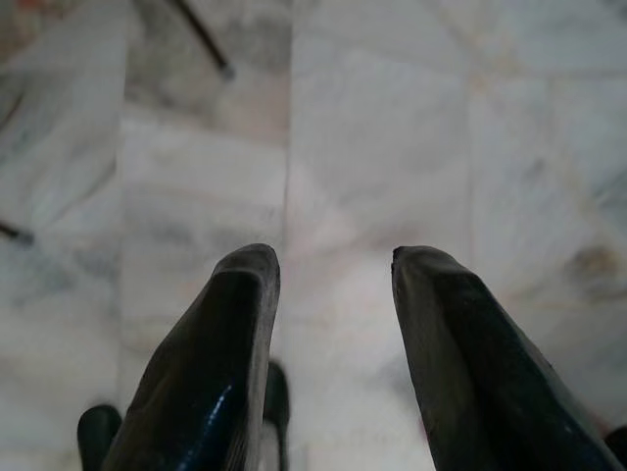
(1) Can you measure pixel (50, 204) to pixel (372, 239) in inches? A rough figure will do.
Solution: 23 in.
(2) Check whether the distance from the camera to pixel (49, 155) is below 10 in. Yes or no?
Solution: No.
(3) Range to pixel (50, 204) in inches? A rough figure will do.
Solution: 28 in.
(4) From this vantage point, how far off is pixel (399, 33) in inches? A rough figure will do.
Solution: 31 in.
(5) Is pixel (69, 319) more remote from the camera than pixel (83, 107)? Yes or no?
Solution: No.
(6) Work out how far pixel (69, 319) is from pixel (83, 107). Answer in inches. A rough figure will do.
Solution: 17 in.
